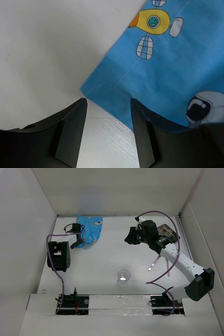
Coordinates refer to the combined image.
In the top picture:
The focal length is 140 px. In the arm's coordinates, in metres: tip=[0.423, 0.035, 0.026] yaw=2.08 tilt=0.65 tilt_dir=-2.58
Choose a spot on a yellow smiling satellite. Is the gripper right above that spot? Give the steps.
Yellow smiling satellite: pixel (152, 21)
Spot straight below the gripper: (107, 99)
Error right in the image ≈ 0.043 m
Error up in the image ≈ 0.079 m
Image right, in the arm's axes = (cos(yaw), sin(yaw)) = (cos(2.08), sin(2.08)) = (-0.487, 0.873)
Image up, in the arm's axes = (-sin(yaw), cos(yaw)) = (-0.873, -0.487)
Move = error right × image right + error up × image up = 0.043 × (-0.487, 0.873) + 0.079 × (-0.873, -0.487) = (-0.090, -0.001) m
Goal = tip + move = (0.423, 0.035) + (-0.090, -0.001) = (0.333, 0.034) m
Distance to move = √((-0.090)² + (-0.001)²) = 0.090 m
Lined up (within 0.02 m)? 0.090 ≥ 0.02, so no
